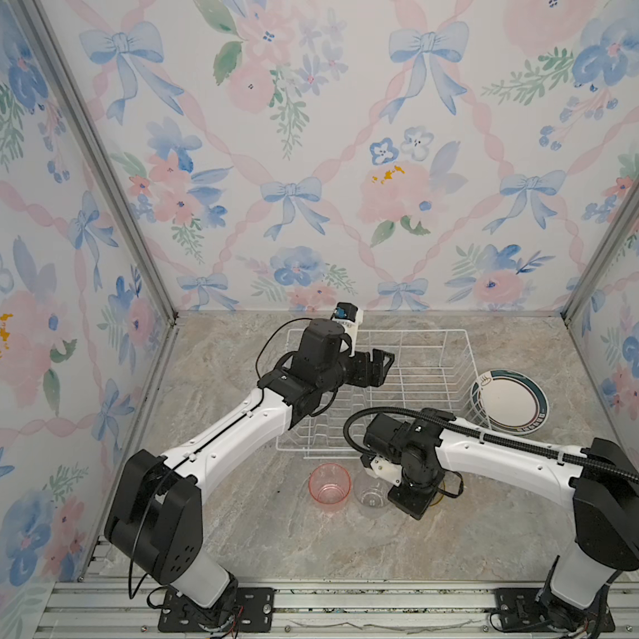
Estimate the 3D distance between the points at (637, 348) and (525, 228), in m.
0.388
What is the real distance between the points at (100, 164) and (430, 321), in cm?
88.9
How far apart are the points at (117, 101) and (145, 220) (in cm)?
26.5
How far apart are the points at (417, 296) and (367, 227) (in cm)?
28.0
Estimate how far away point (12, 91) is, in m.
0.680
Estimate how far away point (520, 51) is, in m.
0.776
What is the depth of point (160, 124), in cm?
86.1
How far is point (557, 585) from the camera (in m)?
0.633
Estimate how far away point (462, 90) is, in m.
0.822
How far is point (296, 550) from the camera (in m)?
0.823
